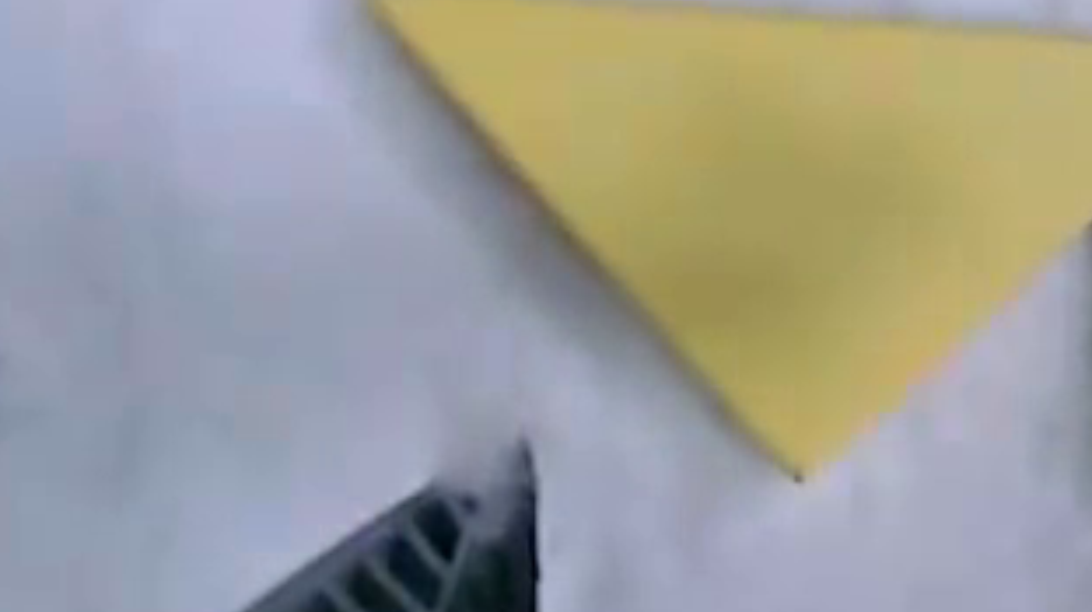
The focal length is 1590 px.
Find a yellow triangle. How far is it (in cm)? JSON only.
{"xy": [817, 197], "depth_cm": 14.8}
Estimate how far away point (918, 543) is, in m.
0.16
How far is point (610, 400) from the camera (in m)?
0.16
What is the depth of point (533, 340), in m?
0.15
